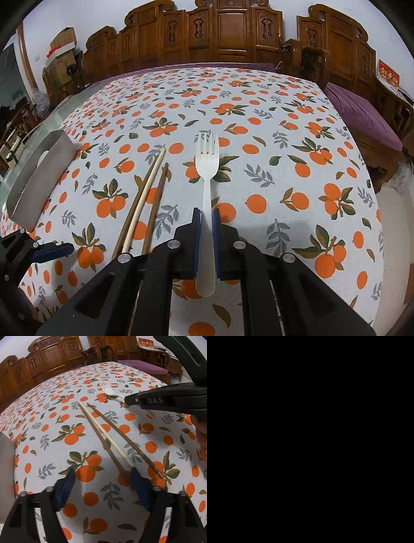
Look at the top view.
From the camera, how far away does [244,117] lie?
243mm

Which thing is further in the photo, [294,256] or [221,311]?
[221,311]

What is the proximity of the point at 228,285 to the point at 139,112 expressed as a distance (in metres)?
0.332

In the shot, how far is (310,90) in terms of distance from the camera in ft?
1.078

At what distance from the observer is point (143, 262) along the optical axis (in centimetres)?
6.9

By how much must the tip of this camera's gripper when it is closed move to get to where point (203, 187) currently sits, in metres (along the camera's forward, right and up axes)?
(0.040, -0.004, 0.023)

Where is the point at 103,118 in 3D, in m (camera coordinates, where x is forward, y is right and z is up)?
(0.313, -0.249, 0.137)

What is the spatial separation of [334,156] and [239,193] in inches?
6.38

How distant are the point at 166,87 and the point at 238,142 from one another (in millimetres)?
284

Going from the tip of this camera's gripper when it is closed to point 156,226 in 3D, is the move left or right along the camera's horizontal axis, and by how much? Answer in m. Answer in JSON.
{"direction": "left", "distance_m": 0.050}

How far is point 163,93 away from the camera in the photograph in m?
0.343

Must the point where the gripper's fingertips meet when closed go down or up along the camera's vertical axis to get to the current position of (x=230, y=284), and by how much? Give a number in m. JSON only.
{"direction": "down", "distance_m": 0.054}

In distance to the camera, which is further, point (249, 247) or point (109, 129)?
point (109, 129)

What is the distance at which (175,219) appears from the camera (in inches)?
5.85

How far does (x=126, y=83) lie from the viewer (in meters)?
0.479

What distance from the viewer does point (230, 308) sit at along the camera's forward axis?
0.094m

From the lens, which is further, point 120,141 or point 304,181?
point 120,141

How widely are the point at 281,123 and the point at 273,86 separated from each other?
0.180 m

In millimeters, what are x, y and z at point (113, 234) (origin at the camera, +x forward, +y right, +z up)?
(141, -98, -64)

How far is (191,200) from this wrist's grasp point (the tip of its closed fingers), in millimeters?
37

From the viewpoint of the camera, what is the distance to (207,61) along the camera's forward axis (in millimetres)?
944

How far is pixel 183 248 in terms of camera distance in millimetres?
79

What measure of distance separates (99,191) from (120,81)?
24.37 inches

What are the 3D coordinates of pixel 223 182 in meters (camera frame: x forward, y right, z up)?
(0.170, 0.019, -0.009)

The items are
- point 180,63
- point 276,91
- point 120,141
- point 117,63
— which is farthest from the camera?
point 117,63

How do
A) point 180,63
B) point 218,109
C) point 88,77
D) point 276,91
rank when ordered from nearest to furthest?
point 218,109 < point 276,91 < point 180,63 < point 88,77

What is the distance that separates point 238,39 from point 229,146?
3.533ft
